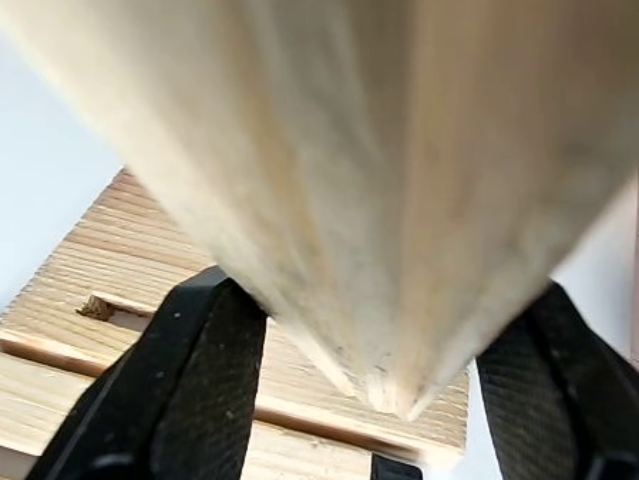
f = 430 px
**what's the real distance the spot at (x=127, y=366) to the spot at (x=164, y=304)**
I get 1.2 centimetres.

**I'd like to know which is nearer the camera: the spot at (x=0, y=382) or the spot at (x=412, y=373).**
The spot at (x=412, y=373), by the look of it.

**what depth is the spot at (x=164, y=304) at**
Maybe 7.2 centimetres.

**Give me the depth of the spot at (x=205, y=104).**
Close to 6.6 centimetres.

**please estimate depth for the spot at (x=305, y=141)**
Its depth is about 6.2 centimetres.

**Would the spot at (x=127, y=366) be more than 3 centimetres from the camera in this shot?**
yep

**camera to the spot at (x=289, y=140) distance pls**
It's about 6.3 centimetres away.

